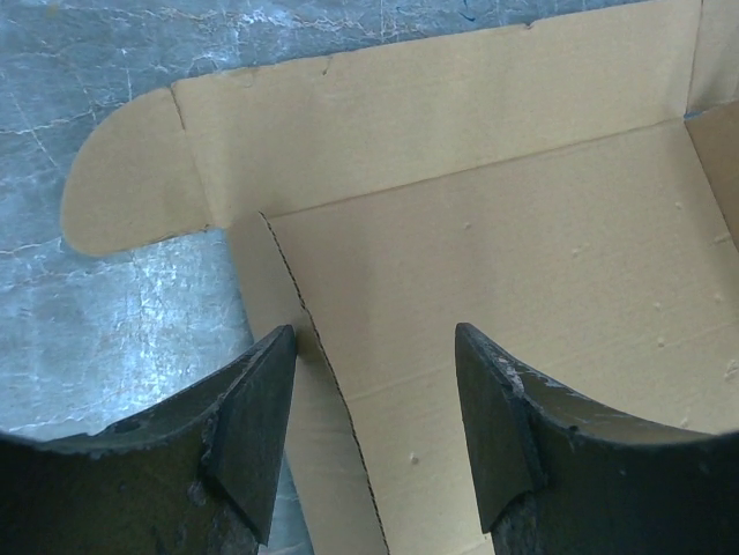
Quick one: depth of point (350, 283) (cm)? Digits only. 19.2
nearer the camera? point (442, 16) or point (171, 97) point (171, 97)
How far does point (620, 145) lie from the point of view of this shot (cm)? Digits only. 23.5
